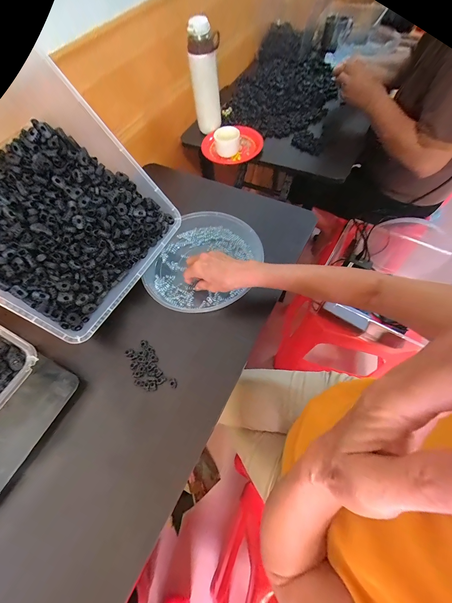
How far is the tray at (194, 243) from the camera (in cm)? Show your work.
Endpoints: (237, 217), (174, 310)
Real span ≈ 22.4 cm
Span in pixels = √((237 − 174)² + (310 − 217)²) = 112 px
Focal length ≈ 240 px
Distance from the camera = focal length × real span ÷ span in pixels = 240 × 22.4 ÷ 112 = 48.0 cm
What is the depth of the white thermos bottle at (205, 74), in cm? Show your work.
Endpoints: (202, 15), (206, 135)
Real span ≈ 30.9 cm
Span in pixels = √((206 − 202)² + (135 − 15)²) = 120 px
Distance from the camera = focal length × real span ÷ span in pixels = 240 × 30.9 ÷ 120 = 61.8 cm
